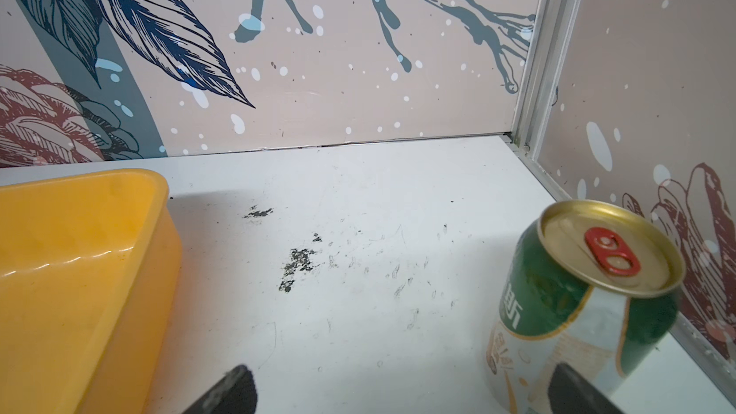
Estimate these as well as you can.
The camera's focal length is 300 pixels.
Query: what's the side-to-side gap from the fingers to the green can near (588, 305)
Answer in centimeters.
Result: right: 7cm
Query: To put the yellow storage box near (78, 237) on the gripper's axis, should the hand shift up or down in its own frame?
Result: down
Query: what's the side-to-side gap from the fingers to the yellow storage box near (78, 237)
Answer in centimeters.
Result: left: 29cm
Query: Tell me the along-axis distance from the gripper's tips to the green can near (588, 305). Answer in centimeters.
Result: 2cm
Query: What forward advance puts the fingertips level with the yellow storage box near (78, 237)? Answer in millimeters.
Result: 160mm
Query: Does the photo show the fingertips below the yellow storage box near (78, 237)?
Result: yes
